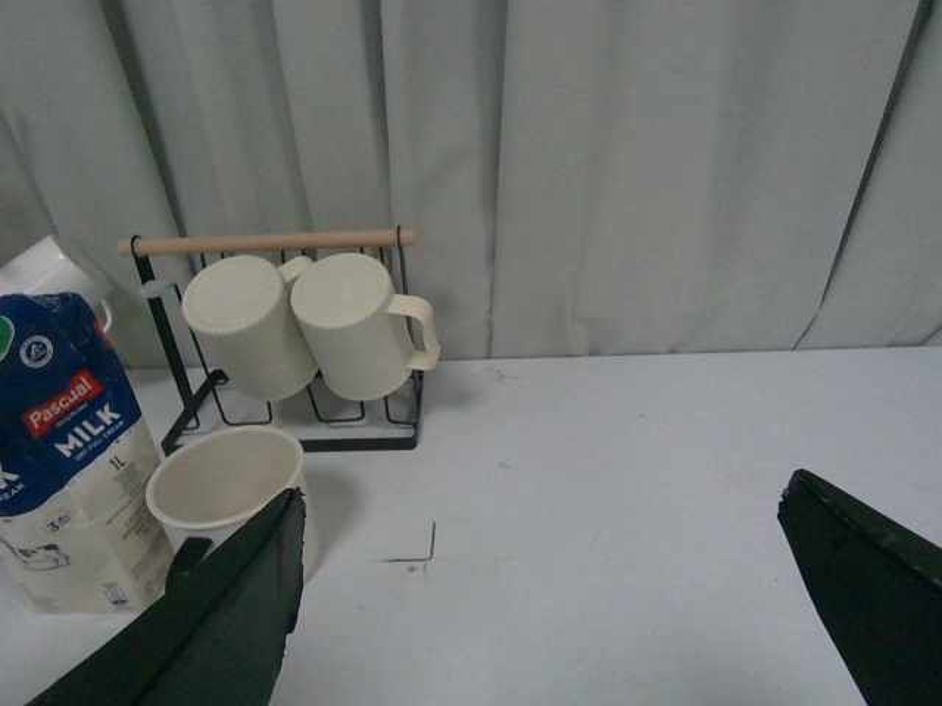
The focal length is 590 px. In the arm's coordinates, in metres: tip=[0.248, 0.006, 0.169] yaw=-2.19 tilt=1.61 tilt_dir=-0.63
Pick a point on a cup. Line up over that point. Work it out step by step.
Cup: at (237, 309)
Spot straight below the gripper: below the image
Gap right in the image ~ -0.178 m
Gap up in the image ~ 0.309 m
Image right, in the arm's axes = (cos(yaw), sin(yaw)) = (cos(-2.19), sin(-2.19)) = (-0.580, -0.814)
Image up, in the arm's axes = (-sin(yaw), cos(yaw)) = (0.814, -0.580)
Move = gap right * image right + gap up * image up = -0.178 * (-0.580, -0.814) + 0.309 * (0.814, -0.580) = (0.355, -0.034) m
Target = tip + move = (0.248, 0.006) + (0.355, -0.034) = (0.603, -0.028) m
Length of the move = sqrt(0.355**2 + (-0.034)**2) = 0.357 m
Lined up to begin with (within 0.02 m)? 0.357 >= 0.02, so no
